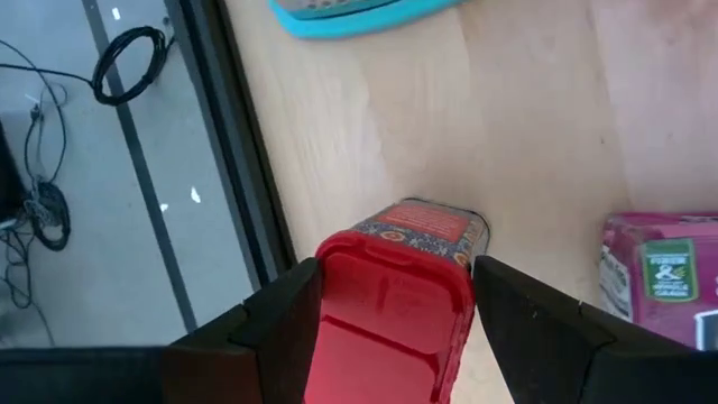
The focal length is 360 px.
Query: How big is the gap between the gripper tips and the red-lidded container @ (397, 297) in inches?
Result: 0.6
